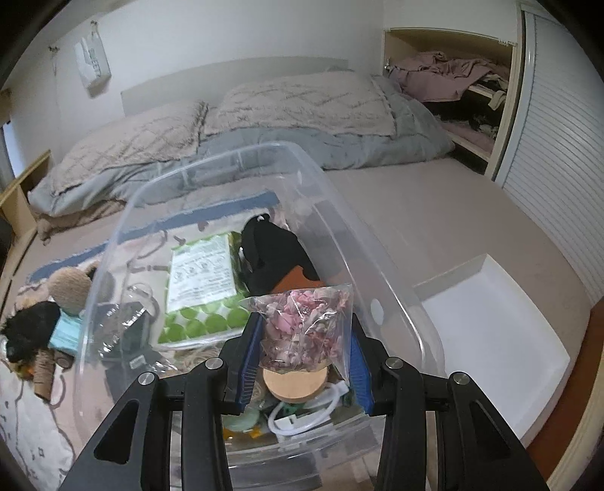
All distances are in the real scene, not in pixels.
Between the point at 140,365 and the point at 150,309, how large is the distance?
0.14 metres

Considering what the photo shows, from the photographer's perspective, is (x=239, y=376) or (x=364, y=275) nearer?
(x=239, y=376)

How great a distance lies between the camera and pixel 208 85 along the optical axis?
78.9cm

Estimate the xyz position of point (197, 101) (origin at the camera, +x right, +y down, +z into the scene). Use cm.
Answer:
(-43.4, -64.5, 71.5)

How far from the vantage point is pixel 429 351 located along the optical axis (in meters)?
0.11

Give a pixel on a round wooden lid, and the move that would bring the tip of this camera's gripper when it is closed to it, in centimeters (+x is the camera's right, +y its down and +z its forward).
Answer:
(295, 382), offset (-1.0, 8.4, 7.8)

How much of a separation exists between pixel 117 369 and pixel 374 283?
36.2cm

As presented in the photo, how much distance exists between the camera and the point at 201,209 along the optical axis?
21.86 inches

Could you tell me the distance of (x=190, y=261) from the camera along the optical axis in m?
0.29

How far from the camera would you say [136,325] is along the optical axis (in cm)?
29.3

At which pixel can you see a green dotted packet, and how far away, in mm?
[200,287], 253 mm

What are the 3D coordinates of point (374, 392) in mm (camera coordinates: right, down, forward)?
(23, 44, 66)

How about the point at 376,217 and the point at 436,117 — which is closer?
the point at 376,217

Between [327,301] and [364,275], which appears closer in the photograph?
[327,301]

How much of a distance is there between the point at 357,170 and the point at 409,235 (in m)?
0.33

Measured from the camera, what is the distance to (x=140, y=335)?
0.967ft

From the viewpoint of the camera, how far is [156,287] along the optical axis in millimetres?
391

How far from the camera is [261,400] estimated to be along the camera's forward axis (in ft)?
0.66

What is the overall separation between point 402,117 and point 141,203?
880 millimetres
